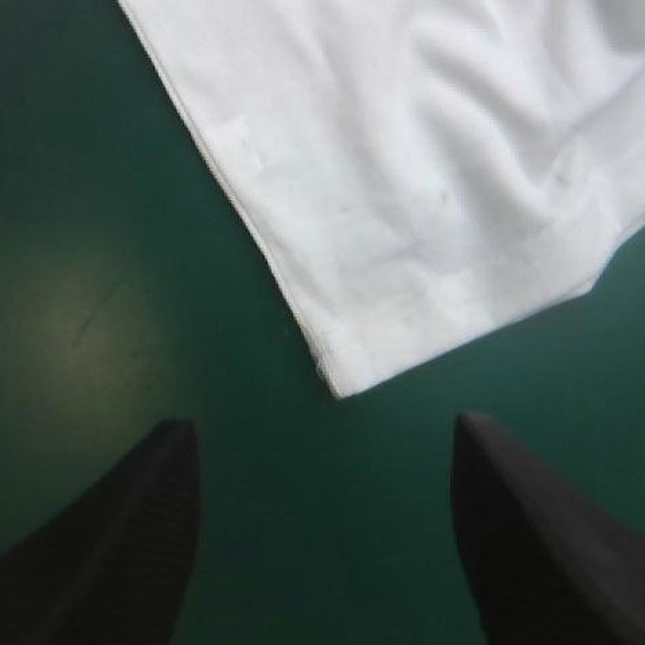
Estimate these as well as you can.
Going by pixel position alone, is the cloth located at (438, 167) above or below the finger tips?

above

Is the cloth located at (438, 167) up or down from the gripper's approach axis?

up

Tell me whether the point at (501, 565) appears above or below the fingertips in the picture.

below

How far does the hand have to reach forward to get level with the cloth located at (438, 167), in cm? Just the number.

11.8

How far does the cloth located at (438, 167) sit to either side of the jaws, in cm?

3.8 to the right

